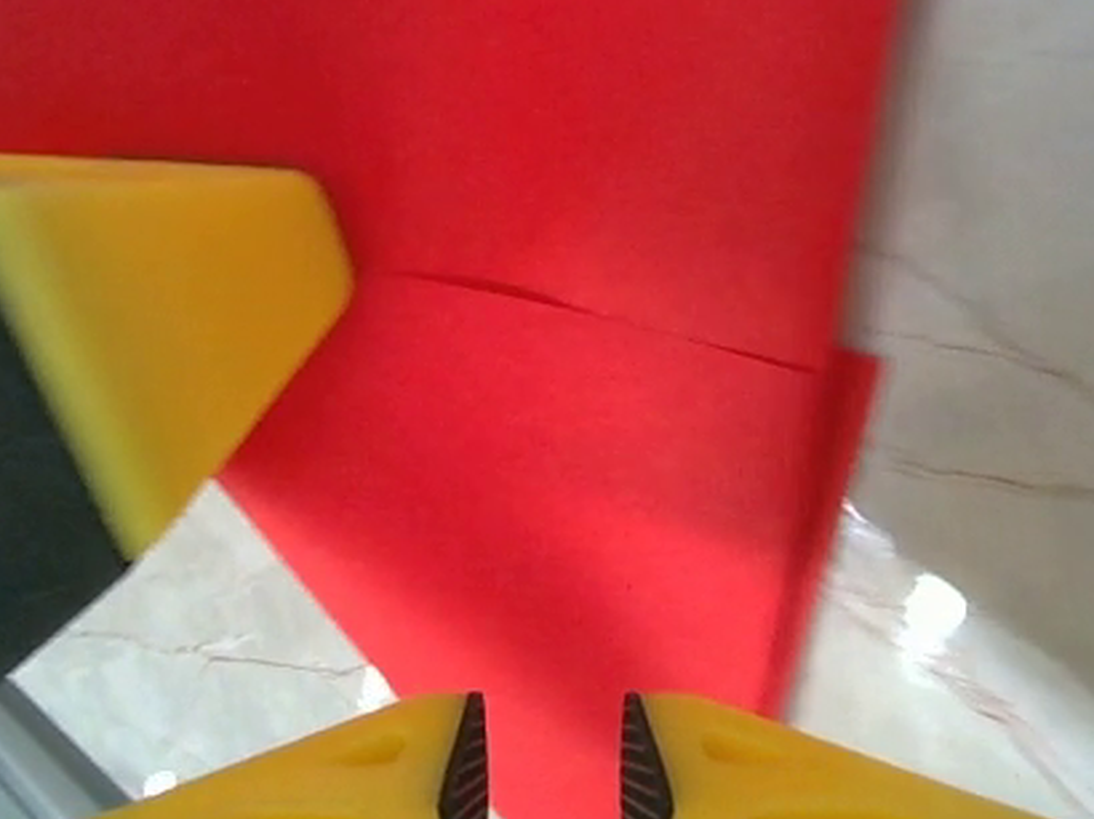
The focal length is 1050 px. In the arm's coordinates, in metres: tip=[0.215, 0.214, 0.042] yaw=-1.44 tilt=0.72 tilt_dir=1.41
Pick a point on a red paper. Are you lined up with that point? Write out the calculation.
Red paper: at (553, 508)
Where the gripper would land if lowered vertically: (740, 605)
Gap right in the image ≈ -0.022 m
Gap up in the image ≈ 0.007 m
Image right, in the arm's axes = (cos(yaw), sin(yaw)) = (cos(-1.44), sin(-1.44)) = (0.130, -0.991)
Image up, in the arm's axes = (-sin(yaw), cos(yaw)) = (0.991, 0.130)
Move = gap right × image right + gap up × image up = -0.022 × (0.130, -0.991) + 0.007 × (0.991, 0.130) = (0.004, 0.023) m
New position = tip + move = (0.215, 0.214) + (0.004, 0.023) = (0.219, 0.237) m
Distance to move = √(0.004² + 0.023²) = 0.023 m
Lined up (within 0.02 m)? 0.023 ≥ 0.02, so no
